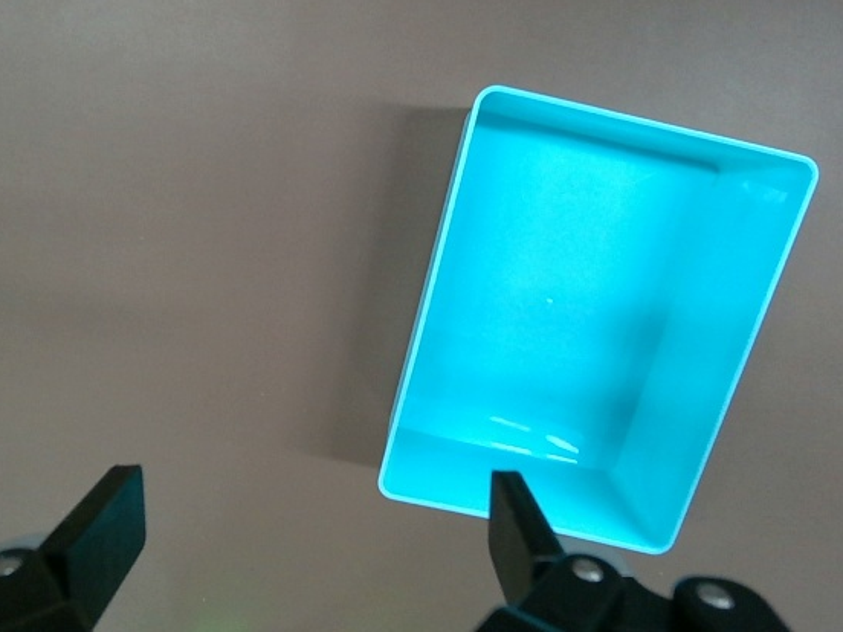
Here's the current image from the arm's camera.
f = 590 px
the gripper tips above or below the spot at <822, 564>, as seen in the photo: Above
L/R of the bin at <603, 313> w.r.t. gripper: Right
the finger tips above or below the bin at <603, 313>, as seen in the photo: Below
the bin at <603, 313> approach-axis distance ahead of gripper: 36 cm
